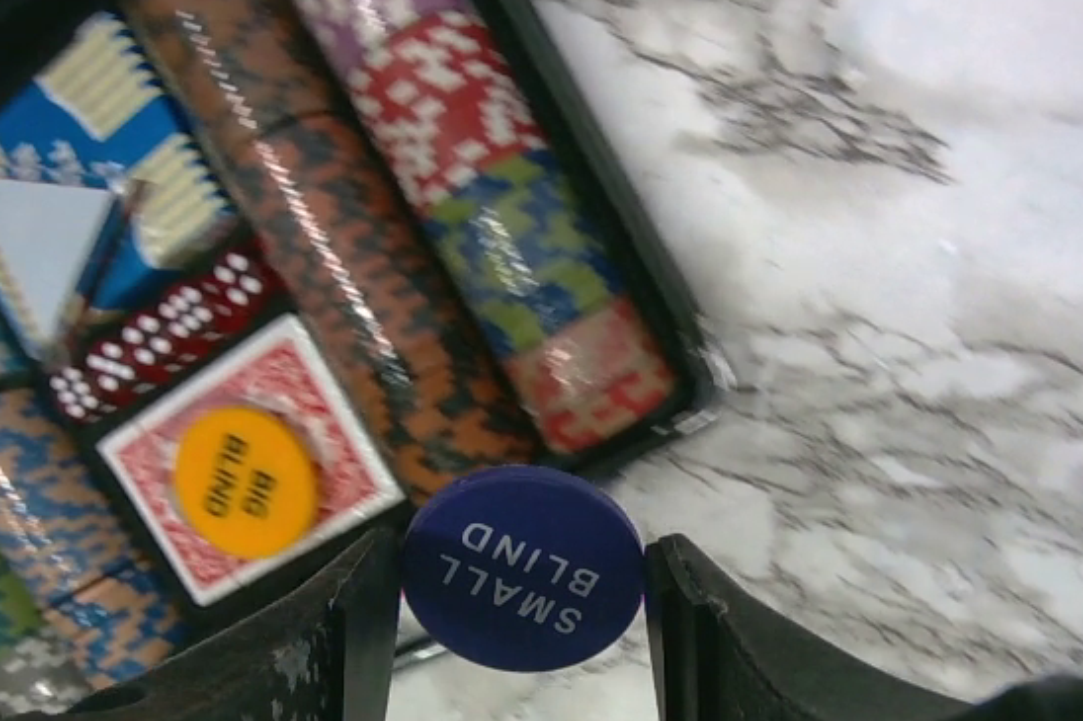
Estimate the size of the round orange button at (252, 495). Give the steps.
True size ≈ 4.8 cm
Opposite edges: (210, 411), (280, 551)
Size in the image = sqrt((280 - 210)^2 + (551 - 411)^2) = 157 px
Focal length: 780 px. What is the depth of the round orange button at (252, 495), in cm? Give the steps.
Distance from the camera = focal length * true size / size in the image = 780 * 4.8 / 157 = 23.8 cm
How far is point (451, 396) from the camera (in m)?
0.208
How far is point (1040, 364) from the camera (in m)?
0.214
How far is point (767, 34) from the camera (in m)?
0.210
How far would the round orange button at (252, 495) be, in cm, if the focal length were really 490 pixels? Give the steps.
Distance from the camera = focal length * true size / size in the image = 490 * 4.8 / 157 = 15.0 cm
